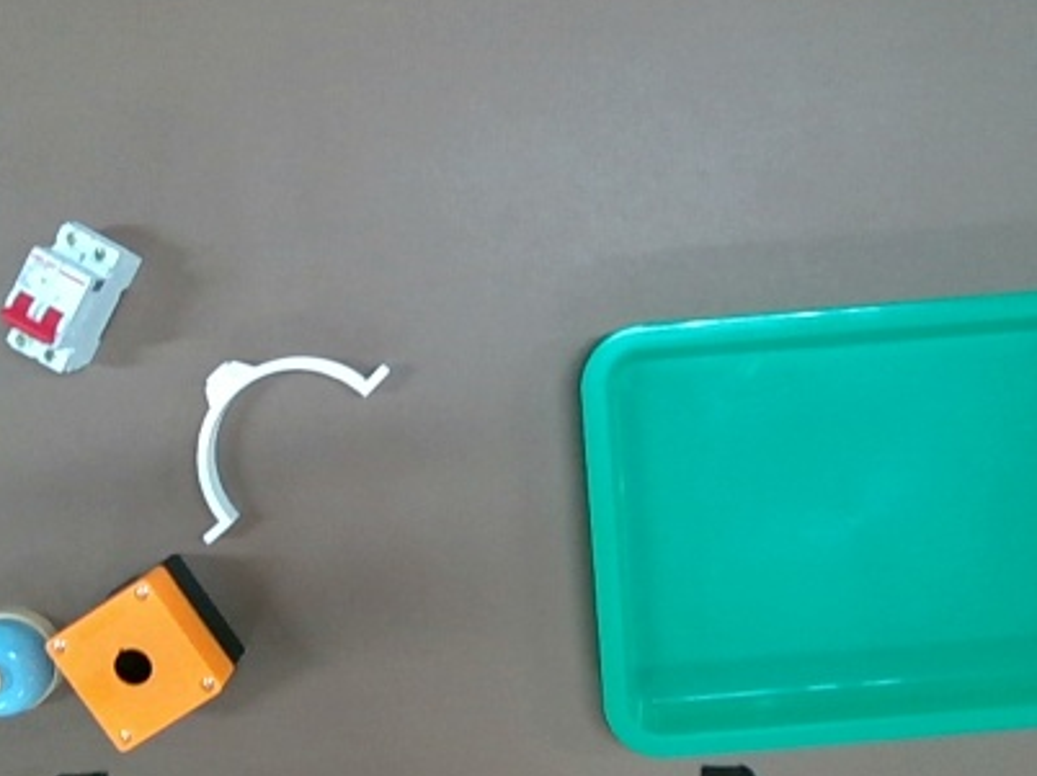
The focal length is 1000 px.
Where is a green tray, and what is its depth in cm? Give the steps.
Pixel: (875, 516)
Edges: (859, 309), (895, 735)
Size in pixels = sqrt((895 - 859)**2 + (735 - 309)**2) = 428 px
Physical size ~ 26.3 cm
Distance = focal length * physical size / size in pixels = 1000 * 26.3 / 428 = 61.4 cm
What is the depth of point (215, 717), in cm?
63.9
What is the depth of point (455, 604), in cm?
62.7
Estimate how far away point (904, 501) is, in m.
0.613
